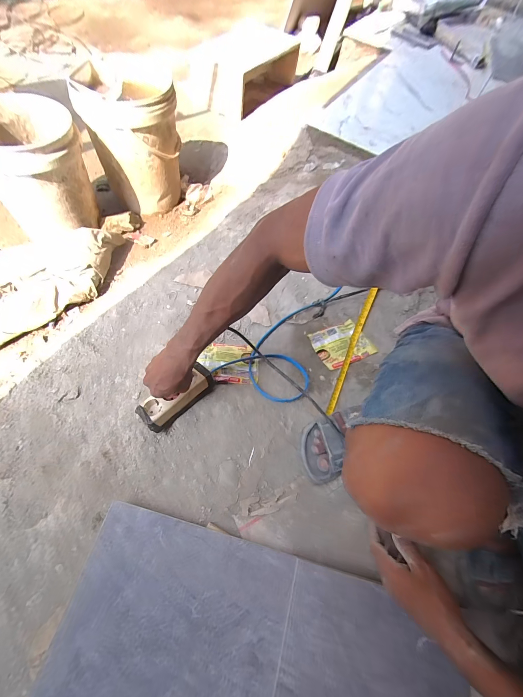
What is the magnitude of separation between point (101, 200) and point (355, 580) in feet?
5.00

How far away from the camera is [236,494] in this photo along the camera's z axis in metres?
0.47

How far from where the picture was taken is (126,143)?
0.94 meters

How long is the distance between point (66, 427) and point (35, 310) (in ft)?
1.52

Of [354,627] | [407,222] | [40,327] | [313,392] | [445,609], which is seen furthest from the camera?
[40,327]

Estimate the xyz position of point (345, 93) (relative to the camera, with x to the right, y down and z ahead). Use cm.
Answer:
(36.5, -111.0, 136.1)

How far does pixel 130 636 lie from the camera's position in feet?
1.16

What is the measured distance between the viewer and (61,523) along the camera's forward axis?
426 mm

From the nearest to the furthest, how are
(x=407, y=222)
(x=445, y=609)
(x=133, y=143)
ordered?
1. (x=407, y=222)
2. (x=445, y=609)
3. (x=133, y=143)

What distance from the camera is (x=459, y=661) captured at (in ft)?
0.94

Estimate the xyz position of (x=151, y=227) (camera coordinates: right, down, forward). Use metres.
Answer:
(-0.445, -0.473, 1.146)

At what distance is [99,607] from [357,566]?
0.41 metres

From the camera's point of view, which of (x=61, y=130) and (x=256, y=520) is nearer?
(x=256, y=520)

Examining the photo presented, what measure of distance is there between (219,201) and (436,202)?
1235 mm

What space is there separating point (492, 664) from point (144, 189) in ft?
4.55

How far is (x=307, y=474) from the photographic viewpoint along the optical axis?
51.5cm

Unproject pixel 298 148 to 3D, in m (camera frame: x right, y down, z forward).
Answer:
(0.147, -0.807, 1.235)

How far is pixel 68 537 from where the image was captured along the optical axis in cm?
42.0

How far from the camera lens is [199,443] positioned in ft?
1.71

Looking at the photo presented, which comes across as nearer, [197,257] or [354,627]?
[354,627]

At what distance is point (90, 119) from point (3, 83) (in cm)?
125.6

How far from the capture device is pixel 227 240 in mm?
1037
